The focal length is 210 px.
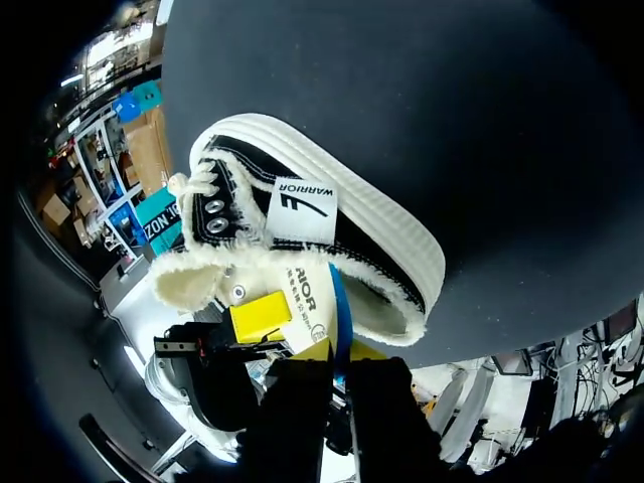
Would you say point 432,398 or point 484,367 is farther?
point 432,398

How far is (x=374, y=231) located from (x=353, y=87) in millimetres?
86

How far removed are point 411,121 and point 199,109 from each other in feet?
0.878

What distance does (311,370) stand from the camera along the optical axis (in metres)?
0.070

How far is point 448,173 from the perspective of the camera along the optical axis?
0.310ft

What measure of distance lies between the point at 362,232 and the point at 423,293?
4.7cm

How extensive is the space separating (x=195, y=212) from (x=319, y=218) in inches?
2.72

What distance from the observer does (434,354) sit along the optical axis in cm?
20.0

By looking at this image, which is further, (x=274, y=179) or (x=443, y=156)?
(x=274, y=179)

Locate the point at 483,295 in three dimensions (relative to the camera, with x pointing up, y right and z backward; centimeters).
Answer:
(-2.7, 10.5, -12.1)

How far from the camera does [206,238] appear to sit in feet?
0.278

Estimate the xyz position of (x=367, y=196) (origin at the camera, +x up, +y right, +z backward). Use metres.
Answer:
(0.035, 0.019, -0.120)

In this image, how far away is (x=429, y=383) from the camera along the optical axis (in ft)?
6.649

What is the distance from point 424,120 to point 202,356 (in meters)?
0.222

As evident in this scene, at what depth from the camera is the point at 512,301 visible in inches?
4.16

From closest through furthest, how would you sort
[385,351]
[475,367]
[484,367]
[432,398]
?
[385,351] → [484,367] → [475,367] → [432,398]

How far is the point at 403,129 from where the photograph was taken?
94 mm

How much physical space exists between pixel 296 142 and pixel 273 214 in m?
0.061

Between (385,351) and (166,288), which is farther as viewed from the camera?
(385,351)

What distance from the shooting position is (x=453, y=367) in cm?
152.9

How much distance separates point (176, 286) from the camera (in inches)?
4.29

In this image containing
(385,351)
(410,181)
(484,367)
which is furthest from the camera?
(484,367)

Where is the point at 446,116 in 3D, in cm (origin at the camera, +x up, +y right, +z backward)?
(6.8, 5.4, -7.5)
